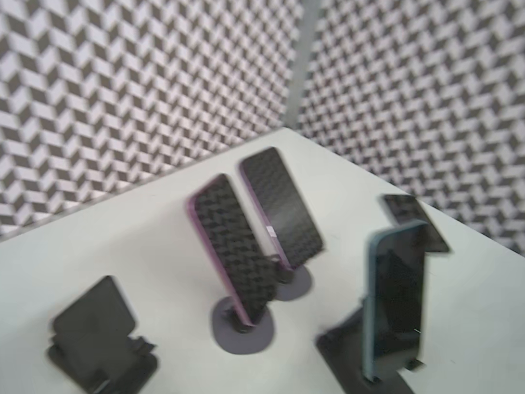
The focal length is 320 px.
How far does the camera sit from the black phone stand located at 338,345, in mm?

Roughly 393 millimetres.

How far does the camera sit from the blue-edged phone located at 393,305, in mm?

Roughly 301 millimetres.

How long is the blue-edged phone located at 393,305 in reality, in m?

Roughly 0.144 metres.

